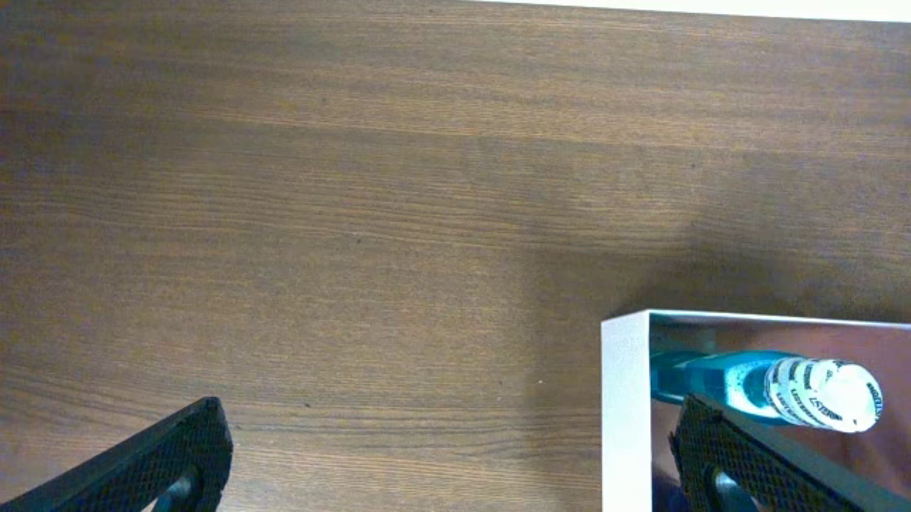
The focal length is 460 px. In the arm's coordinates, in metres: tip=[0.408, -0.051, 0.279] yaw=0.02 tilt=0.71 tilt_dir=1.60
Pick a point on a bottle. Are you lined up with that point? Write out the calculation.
Bottle: at (786, 388)
Spot straight below the gripper: (456, 387)
Offset right in the image ≈ 0.163 m
Offset up in the image ≈ 0.004 m
Image right, in the arm's axes = (cos(yaw), sin(yaw)) = (cos(0.02), sin(0.02)) = (1.000, 0.020)
Image up, in the arm's axes = (-sin(yaw), cos(yaw)) = (-0.020, 1.000)
Move = offset right × image right + offset up × image up = 0.163 × (1.000, 0.020) + 0.004 × (-0.020, 1.000) = (0.163, 0.007) m
New position = tip + move = (0.408, -0.051) + (0.163, 0.007) = (0.571, -0.044) m
Length of the move = √(0.163² + 0.007²) = 0.163 m
Lined up (within 0.02 m)? 0.163 ≥ 0.02, so no
